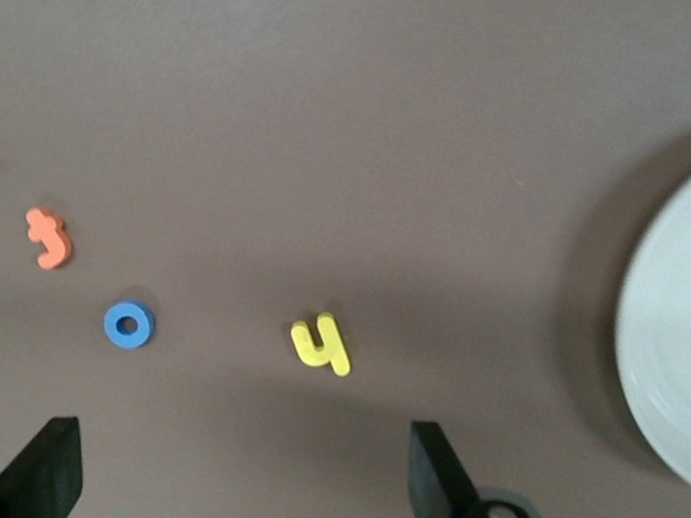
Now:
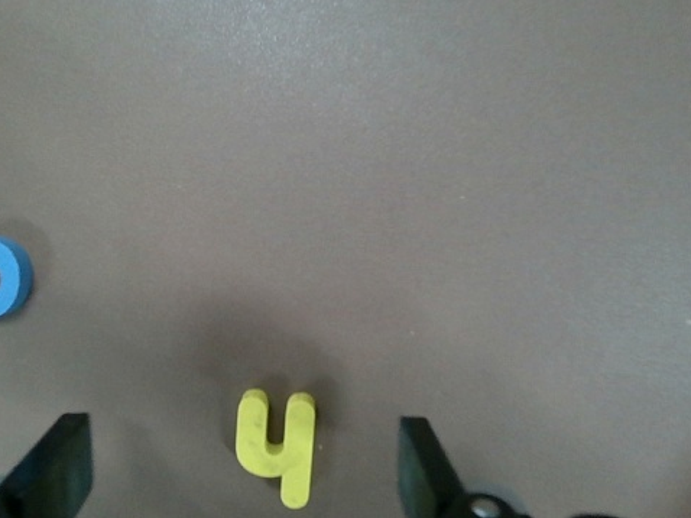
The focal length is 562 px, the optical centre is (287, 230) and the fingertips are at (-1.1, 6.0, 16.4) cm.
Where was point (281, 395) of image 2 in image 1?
[313, 319]
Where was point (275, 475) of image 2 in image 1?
[326, 362]
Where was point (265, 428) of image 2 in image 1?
[310, 340]
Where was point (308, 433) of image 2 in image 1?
[334, 332]
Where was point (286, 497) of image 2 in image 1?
[337, 370]
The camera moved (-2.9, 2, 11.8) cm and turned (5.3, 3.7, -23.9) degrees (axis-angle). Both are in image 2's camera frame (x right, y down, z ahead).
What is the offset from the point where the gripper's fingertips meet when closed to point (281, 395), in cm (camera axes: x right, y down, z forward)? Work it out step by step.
Match in image 1: (313, 319)
Lens distortion: small
Without the rotation = (313, 319) rotated by (-5.3, -3.7, 23.9) degrees = (228, 367)
Disparity in x = 228 - 281 = -53 px
Pixels from centre = 228 - 287 = -59 px
Depth = (focal length * move right - pixels from centre * move ahead) / disparity = (562 * (-2.9) - (-59) * 11.8) / (-53) = (-1629.8 - (-696.2)) / (-53) = -933.6 / (-53) = 17.6 cm
Right of the camera = (x - centre x) * depth / focal length = (281 - 287) * 17.6 / 562 = -0.2 cm
Down from the camera = (y - centre y) * depth / focal length = (395 - 230) * 17.6 / 562 = 5.2 cm
From the fingertips = (right, down, depth) - fingertips = (-0.2, 5.2, 17.6) - (-1.1, 6.0, 16.4) = (0.9, -0.8, 1.2) cm
If I closed now, would that point be between the fingertips? maybe
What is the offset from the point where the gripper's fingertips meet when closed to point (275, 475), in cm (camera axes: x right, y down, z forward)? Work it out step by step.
Match in image 1: (326, 362)
Lens distortion: small
Without the rotation = (326, 362) rotated by (-5.3, -3.7, 23.9) degrees = (222, 414)
Disparity in y = 414 - 475 = -61 px
Pixels from centre = 414 - 230 = 184 px
Depth = (focal length * move down - pixels from centre * move ahead) / disparity = (562 * 2 - 184 * 11.8) / (-61) = (1124 - 2171.2) / (-61) = -1047.2 / (-61) = 17.2 cm
Right of the camera = (x - centre x) * depth / focal length = (275 - 287) * 17.2 / 562 = -0.4 cm
Down from the camera = (y - centre y) * depth / focal length = (475 - 230) * 17.2 / 562 = 7.5 cm
From the fingertips = (right, down, depth) - fingertips = (-0.4, 7.5, 17.2) - (-1.1, 6.0, 16.4) = (0.7, 1.5, 0.8) cm
If I closed now, would that point be between the fingertips? maybe
